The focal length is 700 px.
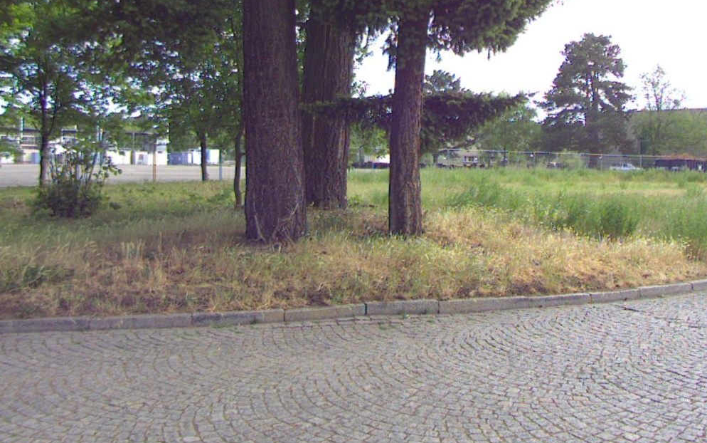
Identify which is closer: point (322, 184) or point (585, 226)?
point (322, 184)

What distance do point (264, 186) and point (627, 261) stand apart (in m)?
5.00

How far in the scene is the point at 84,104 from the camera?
2750 cm

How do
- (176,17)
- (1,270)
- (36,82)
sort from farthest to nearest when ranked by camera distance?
1. (36,82)
2. (176,17)
3. (1,270)

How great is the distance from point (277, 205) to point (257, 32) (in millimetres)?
2067

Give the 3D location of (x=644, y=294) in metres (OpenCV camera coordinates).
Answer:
(3.54, 0.84, 8.77)

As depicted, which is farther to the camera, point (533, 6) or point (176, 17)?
point (533, 6)

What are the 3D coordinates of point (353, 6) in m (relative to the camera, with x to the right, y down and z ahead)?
(0.00, -2.43, 8.10)

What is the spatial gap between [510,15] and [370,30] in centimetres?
179

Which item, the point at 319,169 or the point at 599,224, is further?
the point at 599,224

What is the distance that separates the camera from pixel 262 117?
8.43 meters

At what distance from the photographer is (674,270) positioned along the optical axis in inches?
378

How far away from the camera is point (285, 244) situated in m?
8.77

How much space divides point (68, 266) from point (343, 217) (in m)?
4.28

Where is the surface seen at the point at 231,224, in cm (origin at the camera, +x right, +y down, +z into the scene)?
(-168, 3, 959)

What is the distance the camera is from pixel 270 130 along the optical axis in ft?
28.0

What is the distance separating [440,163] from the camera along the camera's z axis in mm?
43649

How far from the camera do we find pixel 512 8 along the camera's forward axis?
8992 millimetres

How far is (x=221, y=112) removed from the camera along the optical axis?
47.8 ft

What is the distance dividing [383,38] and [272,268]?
120 inches

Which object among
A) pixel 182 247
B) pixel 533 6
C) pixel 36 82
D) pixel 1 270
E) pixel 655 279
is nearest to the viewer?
pixel 1 270

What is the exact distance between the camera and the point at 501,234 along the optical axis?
11039 millimetres

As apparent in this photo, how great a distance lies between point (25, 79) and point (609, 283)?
78.1ft
